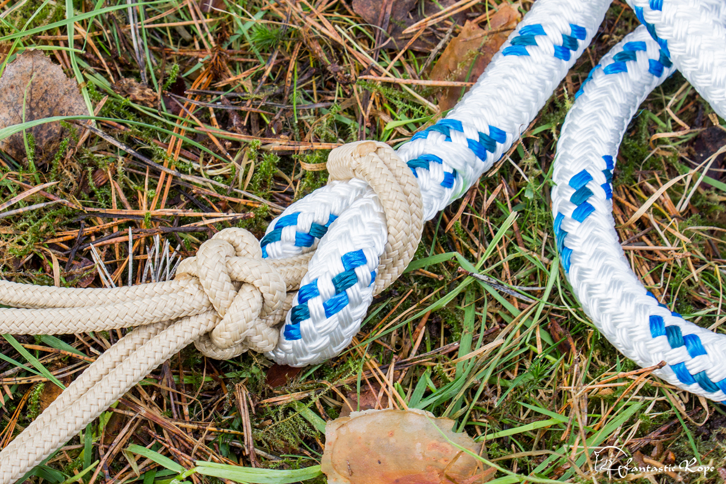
From the camera's point of view, which is nearer: the dry leaf near (472, 52) or the rope loop near (389, 197)?
[1] the rope loop
[2] the dry leaf
Answer: 1
What depth does the camera see the point at (267, 30) at?
[1] 25.9 centimetres
[2] 17.6 centimetres
Answer: 1
Find the distance between the point at (423, 78) and the camera.
[1] 26.7 centimetres
[2] 13.9 centimetres
Answer: 1
For this image, determine the depth of the point at (389, 59).
[1] 61.8 centimetres
[2] 17.6 centimetres
[3] 40.7 centimetres
[4] 26.8 centimetres
Answer: 4
Give the 3D distance separating the dry leaf near (472, 52) and the rope loop near (389, 197).
[1] 8.3 centimetres
[2] 12.9 centimetres
Answer: 1
does the camera sit more than 10 centimetres from the point at (310, 239)
[1] No
[2] Yes
Answer: 2
